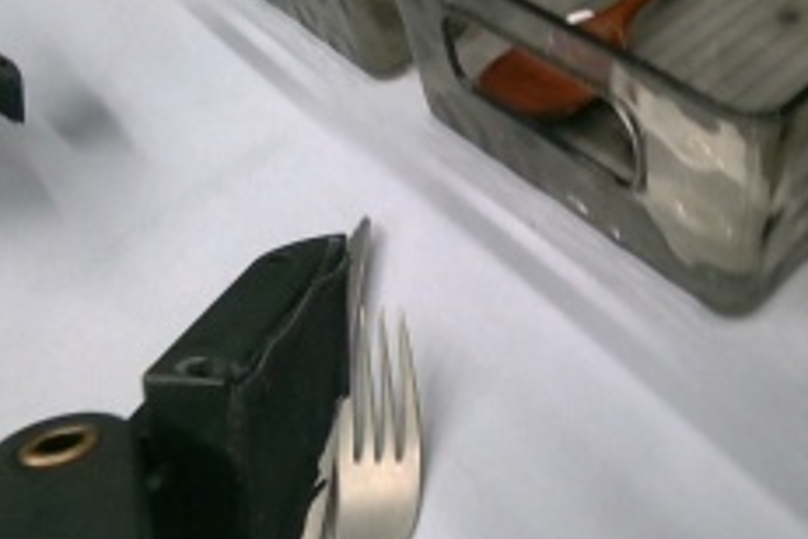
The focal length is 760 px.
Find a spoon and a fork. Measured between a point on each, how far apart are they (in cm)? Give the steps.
Spoon: at (522, 82), depth ≈ 27.0 cm
Fork: at (376, 470), depth ≈ 20.0 cm
Difference across the image ≈ 12.2 cm
Depth difference = 27.0 - 20.0 = 7.0 cm
Distance = √(difference across the image² + depth difference²) = √(12.2² + 7.0²) = 14.1 cm
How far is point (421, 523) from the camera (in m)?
0.190
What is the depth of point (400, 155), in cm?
28.2
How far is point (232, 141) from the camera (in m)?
0.305
